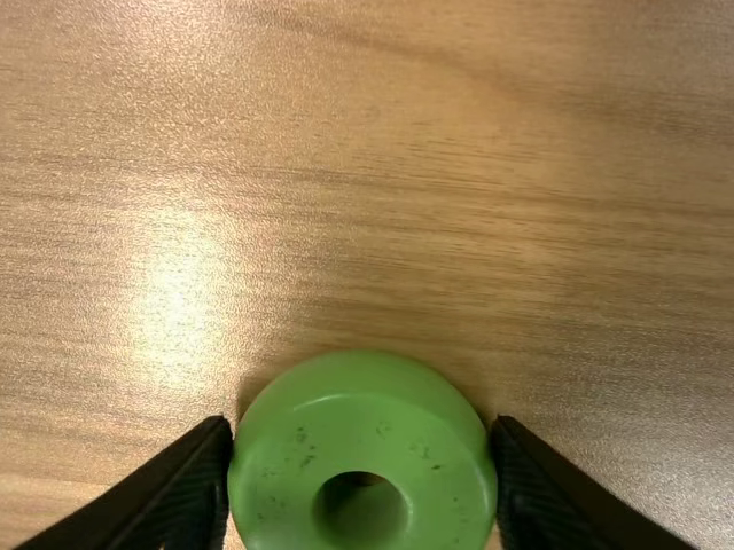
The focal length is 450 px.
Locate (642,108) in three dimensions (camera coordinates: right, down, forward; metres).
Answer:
(0.054, -0.032, 0.083)

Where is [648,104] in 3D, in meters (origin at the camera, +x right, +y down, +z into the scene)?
(0.055, -0.033, 0.083)

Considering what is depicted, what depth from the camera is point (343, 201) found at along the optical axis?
0.09 m

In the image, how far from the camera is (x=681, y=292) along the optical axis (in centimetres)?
9.0

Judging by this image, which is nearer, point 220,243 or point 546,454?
point 546,454

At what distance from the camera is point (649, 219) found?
8.8 cm

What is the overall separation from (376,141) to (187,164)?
0.128 ft

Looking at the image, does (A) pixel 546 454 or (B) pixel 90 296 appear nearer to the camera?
(A) pixel 546 454

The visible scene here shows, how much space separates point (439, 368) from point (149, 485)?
0.193 ft

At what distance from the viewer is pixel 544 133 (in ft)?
0.28

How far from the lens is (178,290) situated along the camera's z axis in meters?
0.10

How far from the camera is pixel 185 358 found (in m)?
0.10

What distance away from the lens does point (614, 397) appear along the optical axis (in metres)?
0.10

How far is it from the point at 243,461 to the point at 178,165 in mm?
60

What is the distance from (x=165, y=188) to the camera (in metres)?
0.09

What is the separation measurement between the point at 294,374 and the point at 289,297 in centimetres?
1.7

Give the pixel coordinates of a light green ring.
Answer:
[379, 401]
